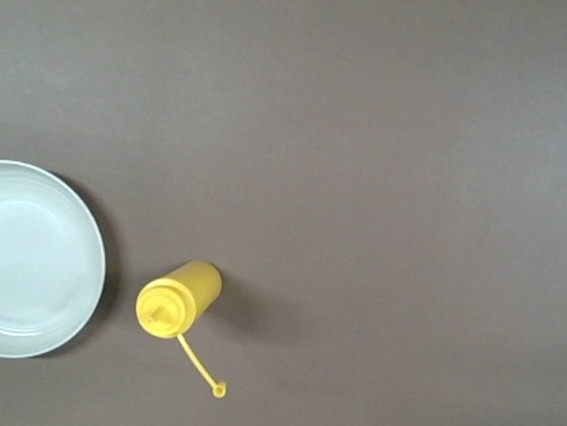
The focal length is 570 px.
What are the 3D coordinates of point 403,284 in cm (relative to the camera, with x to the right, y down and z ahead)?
(12.2, 7.3, 57.1)

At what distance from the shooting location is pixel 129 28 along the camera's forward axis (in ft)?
1.893

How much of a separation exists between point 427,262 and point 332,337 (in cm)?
12.2

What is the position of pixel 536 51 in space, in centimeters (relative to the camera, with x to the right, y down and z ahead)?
(24.5, -15.6, 55.5)

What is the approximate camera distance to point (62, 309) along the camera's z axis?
1.913ft

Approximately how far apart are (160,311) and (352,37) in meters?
0.320

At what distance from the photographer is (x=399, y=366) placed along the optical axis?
0.575 metres

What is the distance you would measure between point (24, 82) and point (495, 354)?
1.800ft

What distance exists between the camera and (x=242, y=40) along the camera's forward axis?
0.571 meters

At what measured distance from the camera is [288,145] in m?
0.572

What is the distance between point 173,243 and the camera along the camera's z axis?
0.583m

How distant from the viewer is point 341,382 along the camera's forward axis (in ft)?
1.898

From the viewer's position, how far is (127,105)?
58.0 centimetres

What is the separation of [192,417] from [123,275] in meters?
0.166

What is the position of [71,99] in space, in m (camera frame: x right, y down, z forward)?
(-0.211, -0.112, 0.583)

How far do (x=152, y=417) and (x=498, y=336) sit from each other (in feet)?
1.212

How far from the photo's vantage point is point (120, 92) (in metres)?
0.580

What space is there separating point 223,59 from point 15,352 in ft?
1.180
